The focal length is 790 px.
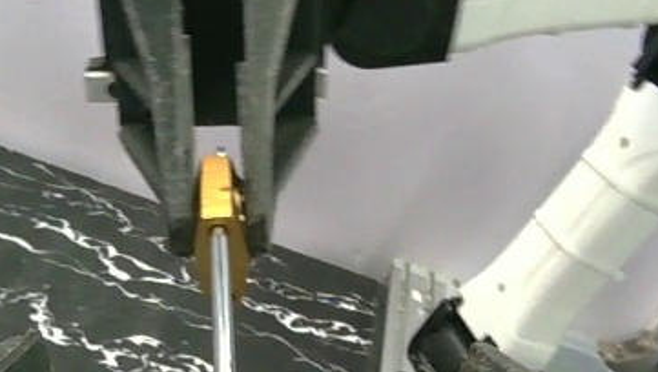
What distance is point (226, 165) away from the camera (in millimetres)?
199

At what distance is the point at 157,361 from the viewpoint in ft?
2.056

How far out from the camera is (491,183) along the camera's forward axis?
828 millimetres

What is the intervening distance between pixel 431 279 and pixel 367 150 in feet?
0.526

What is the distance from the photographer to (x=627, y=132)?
0.497 metres

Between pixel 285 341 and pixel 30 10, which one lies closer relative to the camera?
pixel 285 341

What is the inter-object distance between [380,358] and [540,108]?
286 millimetres

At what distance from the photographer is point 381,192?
847mm

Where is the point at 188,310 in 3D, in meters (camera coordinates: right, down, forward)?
(-0.127, 0.112, 0.696)

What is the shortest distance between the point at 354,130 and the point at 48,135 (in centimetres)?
33.0

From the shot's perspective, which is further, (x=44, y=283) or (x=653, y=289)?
(x=653, y=289)

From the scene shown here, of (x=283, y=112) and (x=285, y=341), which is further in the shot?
(x=285, y=341)

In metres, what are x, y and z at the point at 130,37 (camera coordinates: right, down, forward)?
(-0.061, -0.045, 0.240)

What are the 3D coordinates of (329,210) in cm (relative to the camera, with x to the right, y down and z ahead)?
(-0.1, 2.8, 86.4)

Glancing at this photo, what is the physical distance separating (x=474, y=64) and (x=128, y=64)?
57.9cm

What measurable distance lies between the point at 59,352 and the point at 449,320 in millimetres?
303

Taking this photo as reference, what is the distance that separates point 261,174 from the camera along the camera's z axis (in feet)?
0.646

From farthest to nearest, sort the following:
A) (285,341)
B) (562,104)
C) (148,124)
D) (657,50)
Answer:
(562,104) → (285,341) → (657,50) → (148,124)

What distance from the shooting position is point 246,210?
195 mm

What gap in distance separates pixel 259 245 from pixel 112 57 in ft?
0.292

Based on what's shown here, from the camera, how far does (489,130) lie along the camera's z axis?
0.804m

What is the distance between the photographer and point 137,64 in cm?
23.9

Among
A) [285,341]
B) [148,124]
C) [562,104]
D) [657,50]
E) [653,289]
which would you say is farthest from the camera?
[653,289]
